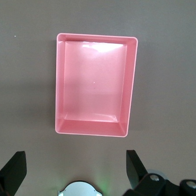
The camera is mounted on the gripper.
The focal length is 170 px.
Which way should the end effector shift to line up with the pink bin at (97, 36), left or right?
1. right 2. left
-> 1
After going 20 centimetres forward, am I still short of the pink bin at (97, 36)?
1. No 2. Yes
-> 2
